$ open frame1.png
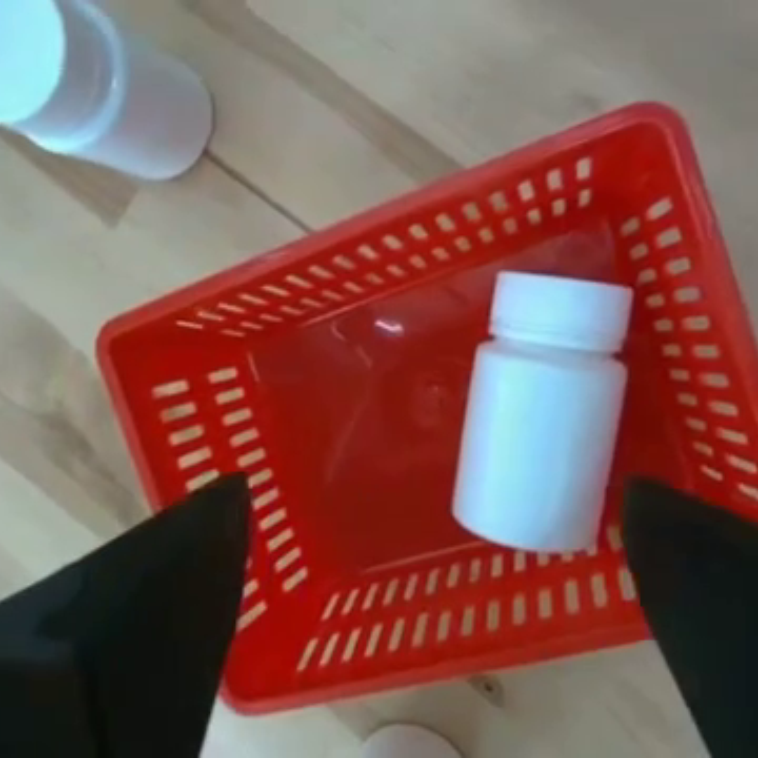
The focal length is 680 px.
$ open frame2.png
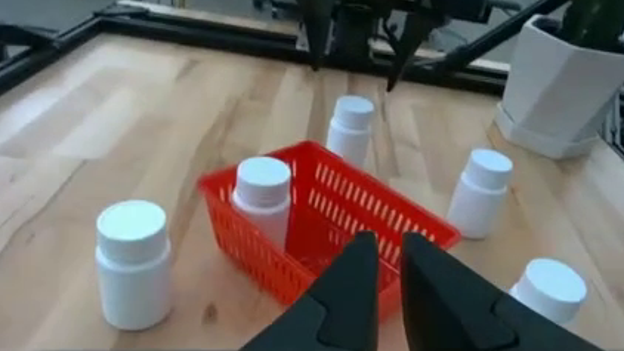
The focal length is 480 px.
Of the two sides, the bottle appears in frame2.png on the left.
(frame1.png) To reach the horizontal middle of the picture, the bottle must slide left.
